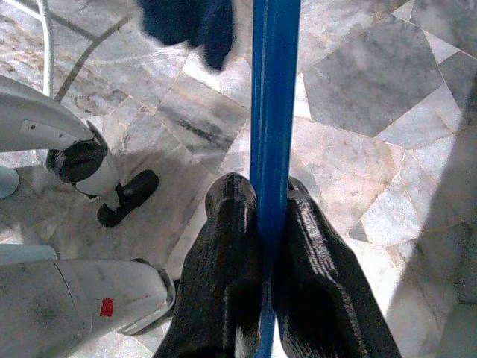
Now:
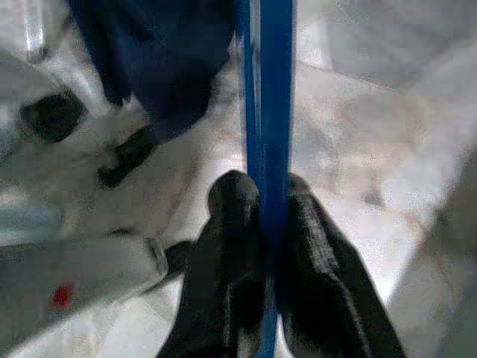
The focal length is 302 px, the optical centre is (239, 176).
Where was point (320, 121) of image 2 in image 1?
[303, 162]
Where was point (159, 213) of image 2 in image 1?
[156, 251]
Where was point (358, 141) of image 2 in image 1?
[340, 181]
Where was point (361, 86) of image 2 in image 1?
[339, 133]
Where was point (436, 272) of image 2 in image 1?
[419, 301]
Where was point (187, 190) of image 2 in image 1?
[184, 228]
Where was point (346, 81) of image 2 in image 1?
[325, 129]
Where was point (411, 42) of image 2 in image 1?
[378, 97]
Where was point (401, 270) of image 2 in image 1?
[387, 300]
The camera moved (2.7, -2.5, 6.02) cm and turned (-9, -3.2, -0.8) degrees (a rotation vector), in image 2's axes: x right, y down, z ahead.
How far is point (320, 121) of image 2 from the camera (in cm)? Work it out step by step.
Same point in image 1: (303, 162)
Lens distortion: small
With the camera's turn undone = (303, 162) rotated by (9, 3.2, 0.8) degrees = (323, 114)
Parallax in y = 114 - 121 = -7 px, too small to triangulate
Estimated depth: about 75.7 cm
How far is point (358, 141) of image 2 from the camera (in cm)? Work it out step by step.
Same point in image 1: (340, 181)
Lens distortion: small
With the camera's turn undone = (340, 181) rotated by (9, 3.2, 0.8) degrees = (360, 134)
Parallax in y = 134 - 141 = -7 px, too small to triangulate
Estimated depth: about 74.4 cm
